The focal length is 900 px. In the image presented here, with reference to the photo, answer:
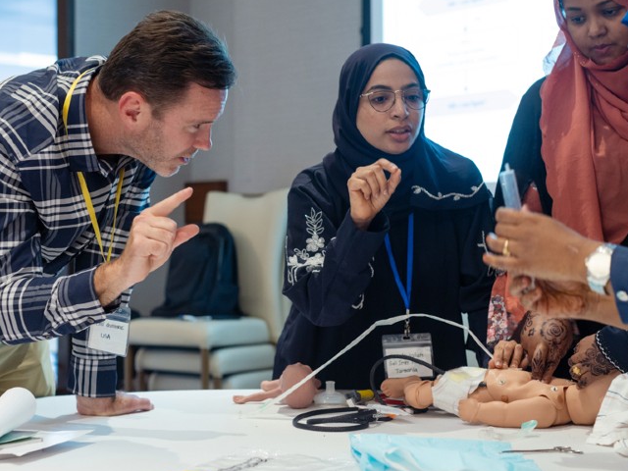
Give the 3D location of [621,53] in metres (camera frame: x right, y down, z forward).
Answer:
(0.63, -0.37, 1.83)

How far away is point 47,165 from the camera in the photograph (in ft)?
5.60

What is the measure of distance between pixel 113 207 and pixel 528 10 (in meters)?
2.47

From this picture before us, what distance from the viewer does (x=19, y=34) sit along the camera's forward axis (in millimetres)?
6832

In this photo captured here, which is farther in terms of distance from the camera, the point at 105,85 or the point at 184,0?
the point at 184,0

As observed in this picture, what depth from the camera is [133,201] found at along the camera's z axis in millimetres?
1963

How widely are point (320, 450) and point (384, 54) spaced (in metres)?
1.10

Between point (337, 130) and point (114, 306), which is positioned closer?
point (114, 306)

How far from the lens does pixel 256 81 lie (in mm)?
5172

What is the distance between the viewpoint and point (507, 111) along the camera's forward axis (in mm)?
3806

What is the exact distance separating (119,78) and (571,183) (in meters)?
0.94

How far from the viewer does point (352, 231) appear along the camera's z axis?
1.82 m

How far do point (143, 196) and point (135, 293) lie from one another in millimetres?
3638

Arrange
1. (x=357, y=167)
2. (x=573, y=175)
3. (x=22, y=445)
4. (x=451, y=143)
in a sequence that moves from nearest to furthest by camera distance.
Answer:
(x=22, y=445)
(x=573, y=175)
(x=357, y=167)
(x=451, y=143)

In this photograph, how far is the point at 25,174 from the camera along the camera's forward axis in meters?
1.68

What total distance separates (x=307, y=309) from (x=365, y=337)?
0.20 meters

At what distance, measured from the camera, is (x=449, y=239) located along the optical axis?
2.13 metres

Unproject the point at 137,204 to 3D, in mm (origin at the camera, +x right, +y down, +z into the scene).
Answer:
(-388, -68, 1972)

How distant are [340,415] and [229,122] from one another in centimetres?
399

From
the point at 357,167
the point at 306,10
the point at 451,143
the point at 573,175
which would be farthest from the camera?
the point at 306,10

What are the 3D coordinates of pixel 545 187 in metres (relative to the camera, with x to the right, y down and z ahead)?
(0.49, -0.10, 1.90)

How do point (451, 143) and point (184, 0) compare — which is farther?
point (184, 0)

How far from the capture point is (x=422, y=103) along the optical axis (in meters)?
2.16
